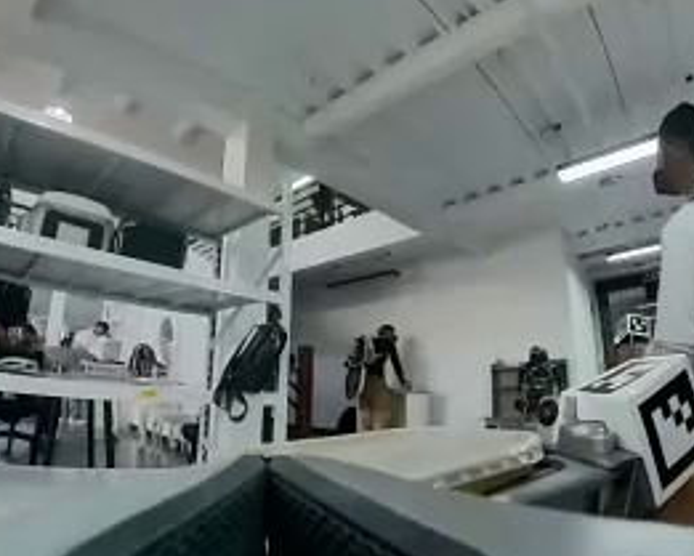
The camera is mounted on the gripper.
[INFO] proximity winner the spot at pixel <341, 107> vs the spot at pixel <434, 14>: the spot at pixel <434, 14>
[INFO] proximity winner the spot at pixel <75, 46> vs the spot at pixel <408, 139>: the spot at pixel <75, 46>
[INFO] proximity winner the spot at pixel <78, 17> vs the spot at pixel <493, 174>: the spot at pixel <78, 17>
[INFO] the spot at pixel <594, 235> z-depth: 540 centimetres
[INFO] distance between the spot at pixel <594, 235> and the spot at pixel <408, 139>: 366 centimetres
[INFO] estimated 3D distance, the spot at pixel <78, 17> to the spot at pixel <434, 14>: 207 centimetres
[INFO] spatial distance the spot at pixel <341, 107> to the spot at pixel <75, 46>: 176 centimetres
